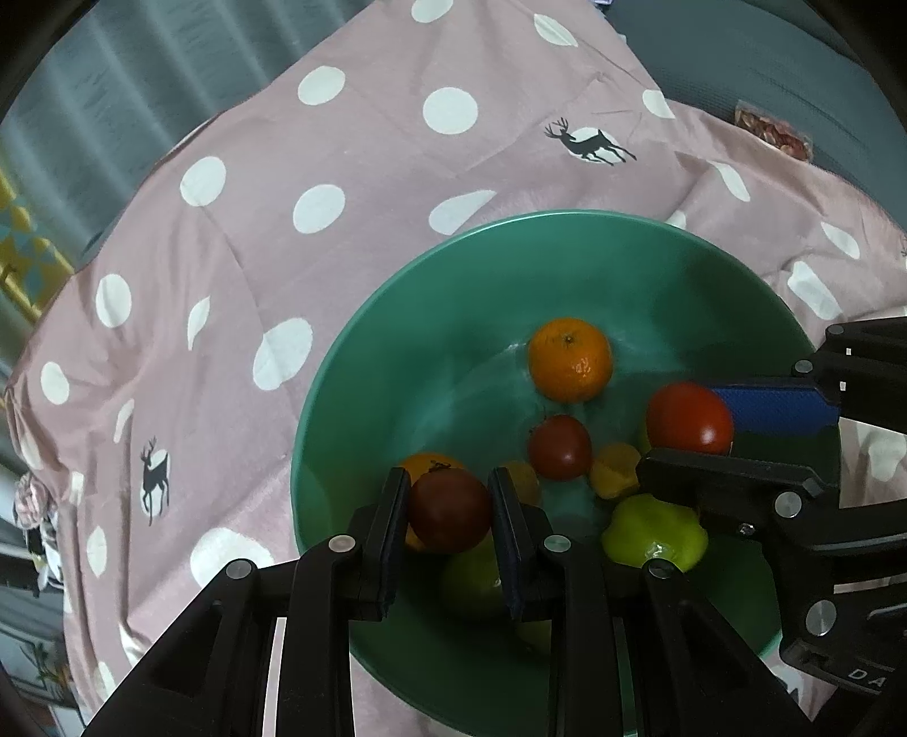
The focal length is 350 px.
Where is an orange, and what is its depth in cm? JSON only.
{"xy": [571, 367], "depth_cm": 15.5}
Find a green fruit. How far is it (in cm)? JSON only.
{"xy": [647, 528], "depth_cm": 11.1}
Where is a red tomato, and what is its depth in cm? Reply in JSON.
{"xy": [685, 415], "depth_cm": 8.2}
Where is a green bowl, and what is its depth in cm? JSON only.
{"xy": [426, 369], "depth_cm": 18.1}
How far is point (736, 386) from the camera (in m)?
0.081
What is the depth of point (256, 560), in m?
0.176
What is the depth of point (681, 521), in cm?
10.8
